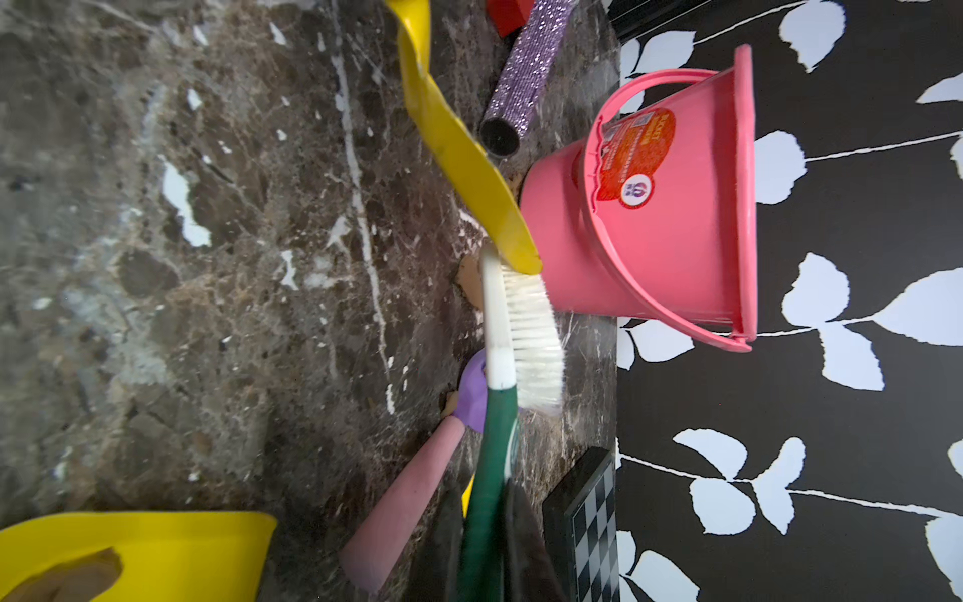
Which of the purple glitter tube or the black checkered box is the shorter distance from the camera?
The closer one is the purple glitter tube.
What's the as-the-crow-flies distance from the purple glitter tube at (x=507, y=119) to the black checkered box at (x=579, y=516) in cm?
The distance is about 37.2 cm.
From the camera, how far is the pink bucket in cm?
Roughly 23.4 cm.
